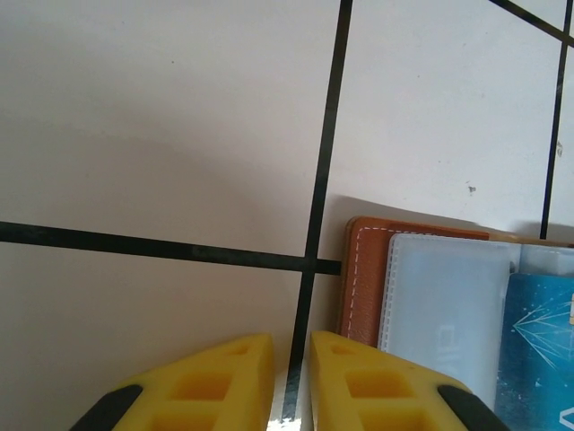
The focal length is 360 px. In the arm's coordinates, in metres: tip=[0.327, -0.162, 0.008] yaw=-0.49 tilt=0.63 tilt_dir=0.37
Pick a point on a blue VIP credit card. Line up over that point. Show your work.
Blue VIP credit card: pixel (534, 385)
Where the gripper would land: (289, 346)
Gap right in the image ≈ 0.083 m
Gap up in the image ≈ -0.022 m
Image right, in the arm's axes = (cos(yaw), sin(yaw)) = (cos(-0.49), sin(-0.49)) = (0.882, -0.471)
Image up, in the arm's axes = (-sin(yaw), cos(yaw)) = (0.471, 0.882)
Move = gap right × image right + gap up × image up = 0.083 × (0.882, -0.471) + (-0.022) × (0.471, 0.882) = (0.063, -0.058) m
New position = tip + move = (0.327, -0.162) + (0.063, -0.058) = (0.390, -0.220) m
Distance to move = √(0.063² + (-0.058)²) = 0.086 m
Lined up before the move (within 0.02 m)? 0.086 ≥ 0.02, so no
